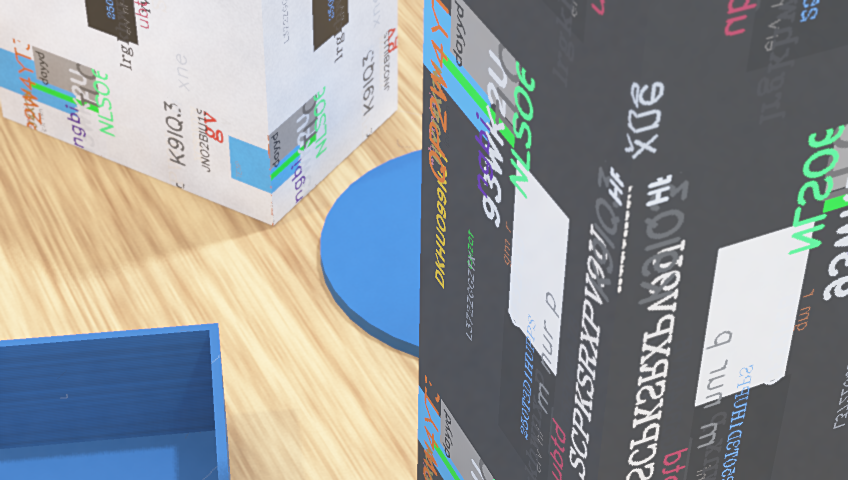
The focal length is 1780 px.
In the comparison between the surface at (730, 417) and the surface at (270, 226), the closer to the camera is the surface at (730, 417).
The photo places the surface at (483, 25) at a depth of 305mm.
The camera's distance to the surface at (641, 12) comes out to 252mm.
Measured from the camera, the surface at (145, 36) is 470mm away.
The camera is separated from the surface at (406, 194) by 492mm.
